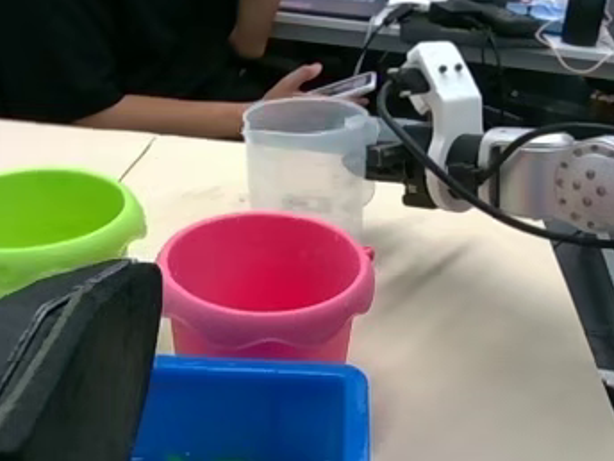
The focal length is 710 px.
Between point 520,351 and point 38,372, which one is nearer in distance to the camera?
point 38,372

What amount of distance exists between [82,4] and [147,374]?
944mm

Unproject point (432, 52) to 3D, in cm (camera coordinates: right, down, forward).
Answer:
(8.5, -12.0, 47.1)

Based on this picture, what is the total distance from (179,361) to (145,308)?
0.708 ft

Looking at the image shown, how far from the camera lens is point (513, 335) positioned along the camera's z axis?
1.466 ft

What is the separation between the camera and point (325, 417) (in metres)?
0.30

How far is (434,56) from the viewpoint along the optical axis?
0.47 meters

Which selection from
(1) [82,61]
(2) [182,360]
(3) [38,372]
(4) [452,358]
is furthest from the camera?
(1) [82,61]

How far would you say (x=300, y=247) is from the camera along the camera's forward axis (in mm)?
404

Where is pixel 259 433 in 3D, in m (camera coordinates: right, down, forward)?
(-0.021, 0.089, 0.310)

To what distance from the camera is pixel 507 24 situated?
1154 mm

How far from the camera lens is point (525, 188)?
1.421 ft

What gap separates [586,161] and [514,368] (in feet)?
0.43

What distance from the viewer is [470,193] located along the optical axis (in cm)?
45.5

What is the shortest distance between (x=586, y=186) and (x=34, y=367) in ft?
1.27

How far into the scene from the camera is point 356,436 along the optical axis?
27.3cm

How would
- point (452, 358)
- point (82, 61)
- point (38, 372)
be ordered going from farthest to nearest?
point (82, 61), point (452, 358), point (38, 372)

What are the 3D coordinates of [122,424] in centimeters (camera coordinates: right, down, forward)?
(-2.2, 2.3, 8.5)

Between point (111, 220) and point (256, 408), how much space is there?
16.9 cm

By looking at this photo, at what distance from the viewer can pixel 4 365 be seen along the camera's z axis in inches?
2.64

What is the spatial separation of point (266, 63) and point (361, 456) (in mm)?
1035

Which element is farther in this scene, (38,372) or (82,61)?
(82,61)

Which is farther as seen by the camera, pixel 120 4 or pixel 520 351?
pixel 120 4
